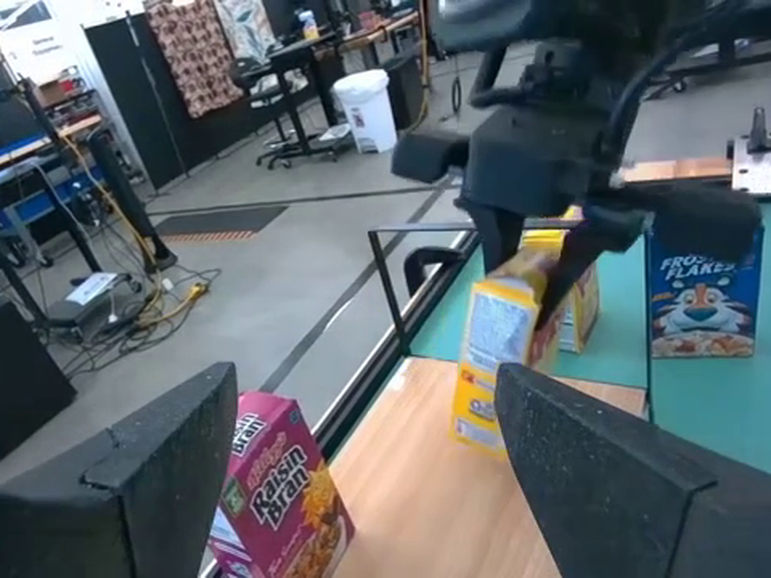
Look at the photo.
From the end effector's own viewpoint, up or down to point at the pink Raisin Bran box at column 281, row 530?
down
How far is it, along the gripper's heading, from the fingertips to the pink Raisin Bran box?
0.126 m
The pink Raisin Bran box sits on which side of the fingers, left or right?
left
